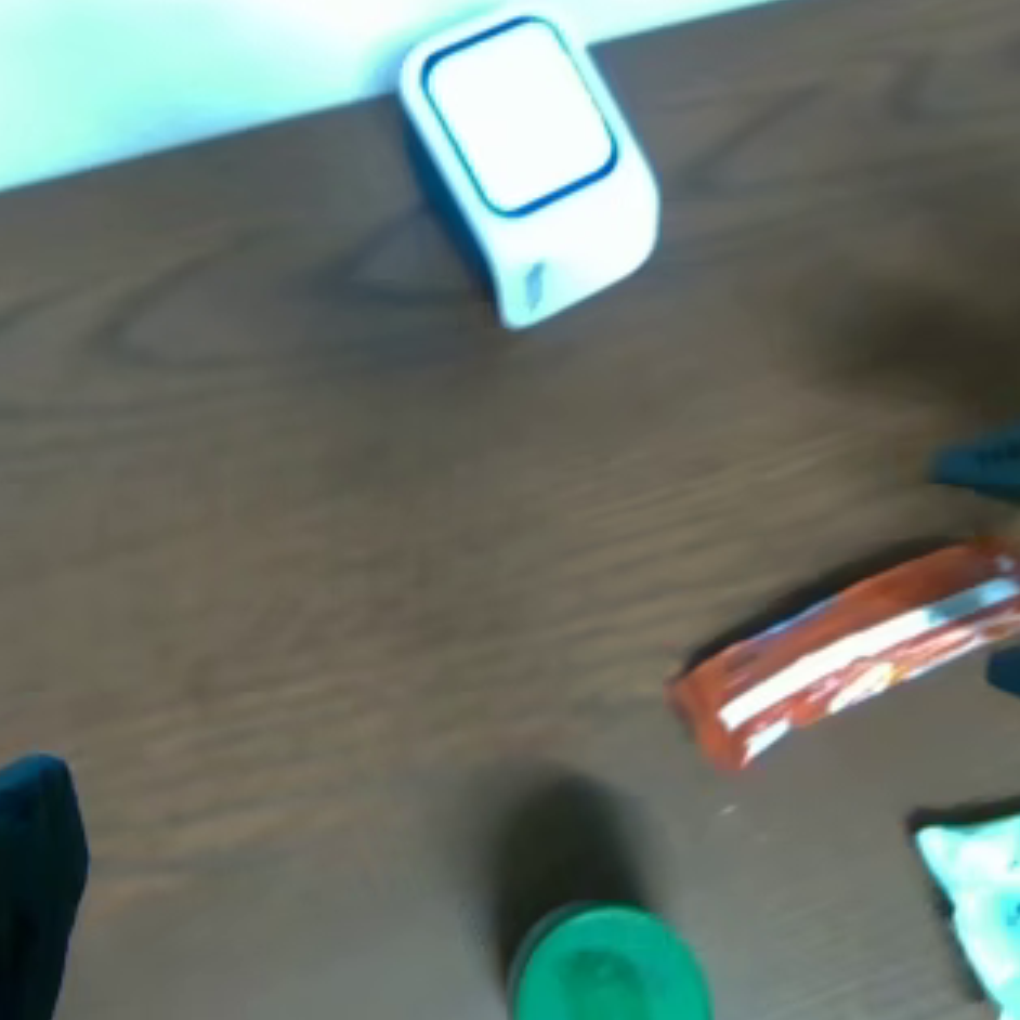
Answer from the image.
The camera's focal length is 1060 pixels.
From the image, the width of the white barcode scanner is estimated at 88 millimetres.
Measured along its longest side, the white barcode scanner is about 138 millimetres.
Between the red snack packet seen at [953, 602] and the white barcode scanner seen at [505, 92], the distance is 307 millimetres.
